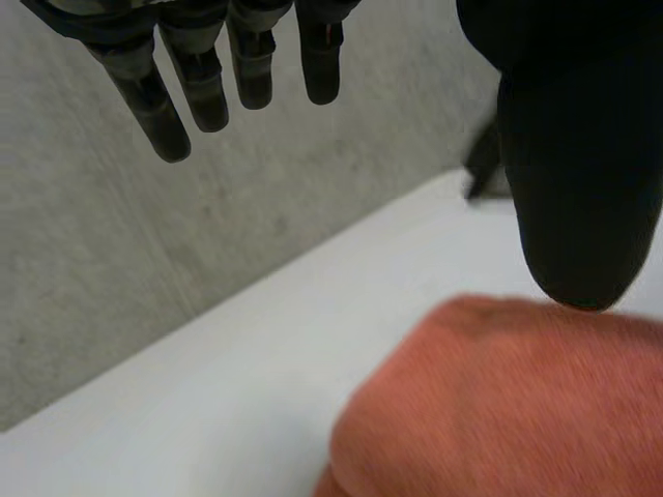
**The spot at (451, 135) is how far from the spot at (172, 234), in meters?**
0.684 metres

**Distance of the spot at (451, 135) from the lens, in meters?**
0.978 metres

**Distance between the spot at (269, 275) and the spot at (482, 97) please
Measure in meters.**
0.720 metres

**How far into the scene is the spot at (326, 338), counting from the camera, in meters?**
0.452 metres

